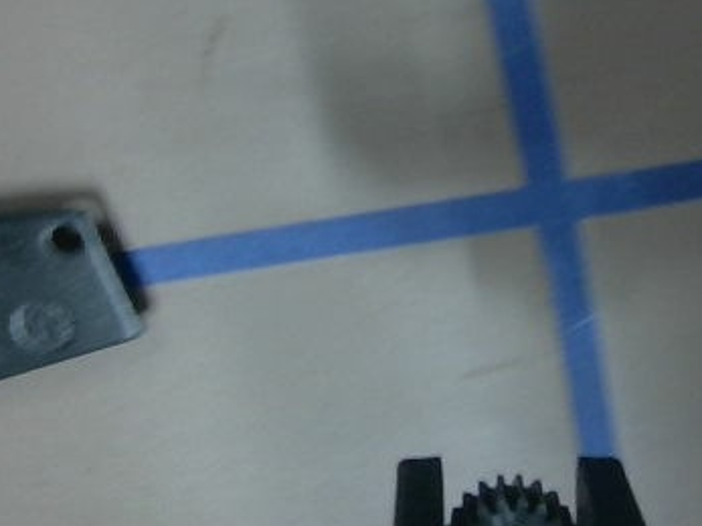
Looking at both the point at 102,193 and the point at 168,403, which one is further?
the point at 168,403

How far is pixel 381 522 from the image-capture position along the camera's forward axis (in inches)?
10.18

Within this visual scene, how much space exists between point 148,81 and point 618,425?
14.1 cm

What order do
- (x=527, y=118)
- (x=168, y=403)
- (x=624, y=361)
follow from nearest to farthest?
(x=527, y=118)
(x=624, y=361)
(x=168, y=403)

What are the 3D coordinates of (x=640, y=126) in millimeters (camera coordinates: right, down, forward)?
(65, -30, 205)

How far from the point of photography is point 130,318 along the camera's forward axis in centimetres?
24.0

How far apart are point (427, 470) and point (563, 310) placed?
3.49 inches

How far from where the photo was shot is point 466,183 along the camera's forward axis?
0.710 feet

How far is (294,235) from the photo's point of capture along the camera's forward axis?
0.228 m

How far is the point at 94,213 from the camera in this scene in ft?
0.763

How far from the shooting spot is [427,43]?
0.204 m

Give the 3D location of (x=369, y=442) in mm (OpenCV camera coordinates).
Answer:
(5, 46, 250)

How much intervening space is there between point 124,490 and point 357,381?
0.071 m

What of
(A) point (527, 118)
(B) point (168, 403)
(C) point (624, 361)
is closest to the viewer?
(A) point (527, 118)

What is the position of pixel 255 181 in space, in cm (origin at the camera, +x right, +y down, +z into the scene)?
(-2.2, -1.9, 22.4)

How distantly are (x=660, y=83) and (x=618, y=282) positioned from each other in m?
0.049

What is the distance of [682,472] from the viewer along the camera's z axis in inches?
9.41

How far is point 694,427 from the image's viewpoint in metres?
0.233

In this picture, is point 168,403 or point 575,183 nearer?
point 575,183

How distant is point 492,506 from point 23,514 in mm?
165

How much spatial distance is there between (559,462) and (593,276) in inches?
2.11

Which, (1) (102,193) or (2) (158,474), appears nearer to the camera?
(1) (102,193)

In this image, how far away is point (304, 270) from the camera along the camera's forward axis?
0.232 m
